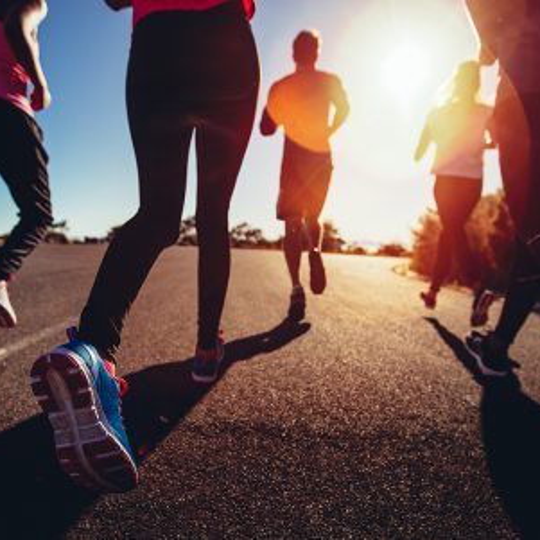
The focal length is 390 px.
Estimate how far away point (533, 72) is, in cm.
105.0
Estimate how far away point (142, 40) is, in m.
0.917
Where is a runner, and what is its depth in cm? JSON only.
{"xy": [304, 156], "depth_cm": 213.7}
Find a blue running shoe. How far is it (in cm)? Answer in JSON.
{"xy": [85, 417], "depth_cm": 65.1}
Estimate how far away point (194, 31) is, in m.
0.909
